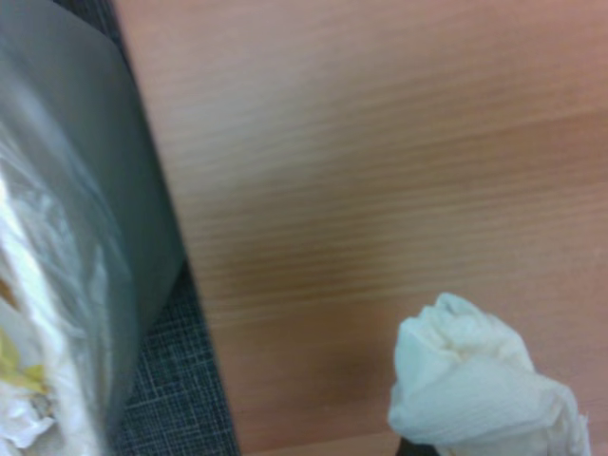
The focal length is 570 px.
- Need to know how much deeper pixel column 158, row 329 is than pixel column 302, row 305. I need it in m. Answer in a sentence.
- Pixel column 158, row 329 is farther by 0.410 m.
